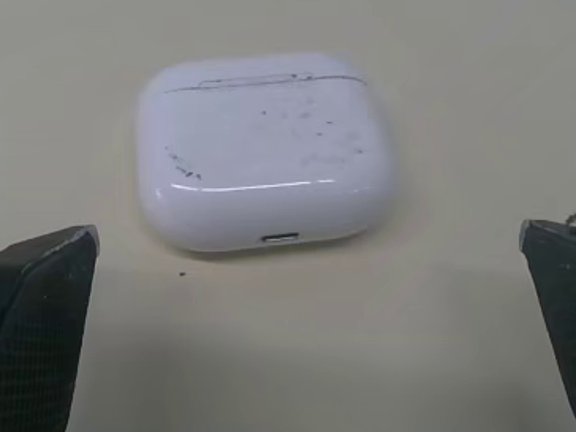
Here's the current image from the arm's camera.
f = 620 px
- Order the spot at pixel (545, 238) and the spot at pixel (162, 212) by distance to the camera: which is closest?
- The spot at pixel (545, 238) is nearer.
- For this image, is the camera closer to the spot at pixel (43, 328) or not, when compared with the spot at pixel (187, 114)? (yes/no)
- Yes.
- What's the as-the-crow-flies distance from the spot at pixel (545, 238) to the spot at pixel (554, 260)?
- Around 0.2 inches, point to point.
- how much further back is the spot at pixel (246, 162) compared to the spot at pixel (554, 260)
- The spot at pixel (246, 162) is farther by 1.1 inches.
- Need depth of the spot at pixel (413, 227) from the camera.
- Looks like 5.1 inches.
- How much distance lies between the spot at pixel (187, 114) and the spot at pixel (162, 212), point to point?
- Somewhere around 0.9 inches.
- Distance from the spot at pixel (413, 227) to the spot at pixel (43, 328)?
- It comes to 3.1 inches.
